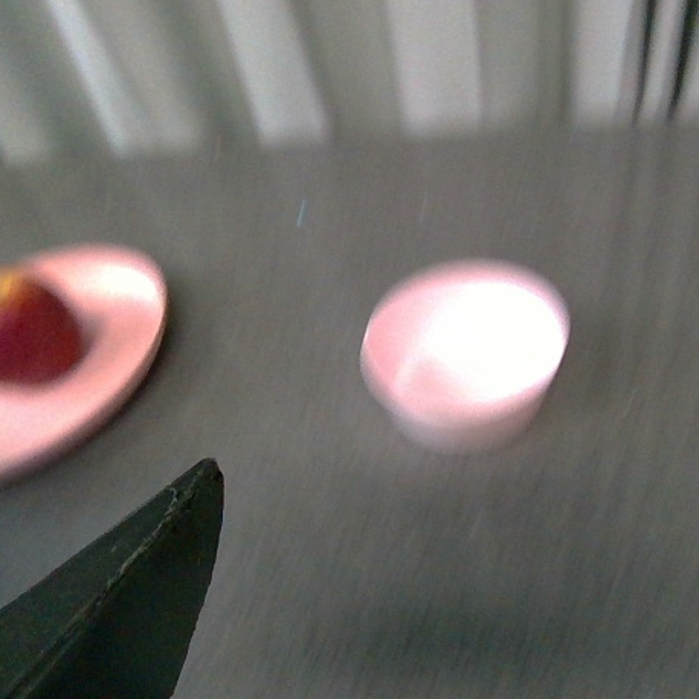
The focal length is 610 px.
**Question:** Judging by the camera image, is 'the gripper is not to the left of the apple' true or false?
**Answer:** true

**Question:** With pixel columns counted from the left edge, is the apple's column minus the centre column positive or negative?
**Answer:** negative

